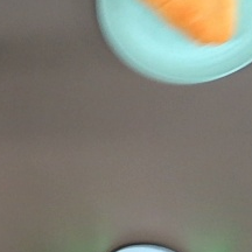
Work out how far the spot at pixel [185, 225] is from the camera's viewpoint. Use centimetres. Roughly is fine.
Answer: Somewhere near 70 centimetres.
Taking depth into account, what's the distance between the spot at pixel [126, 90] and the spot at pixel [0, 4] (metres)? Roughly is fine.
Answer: I'd say 0.19 metres.
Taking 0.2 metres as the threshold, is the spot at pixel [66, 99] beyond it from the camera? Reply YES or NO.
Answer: YES
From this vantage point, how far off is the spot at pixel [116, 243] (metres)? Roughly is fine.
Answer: Maybe 0.72 metres.
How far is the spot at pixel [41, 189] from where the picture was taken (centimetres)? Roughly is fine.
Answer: I'd say 68 centimetres.
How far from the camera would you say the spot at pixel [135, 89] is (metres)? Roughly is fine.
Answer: Approximately 0.58 metres.
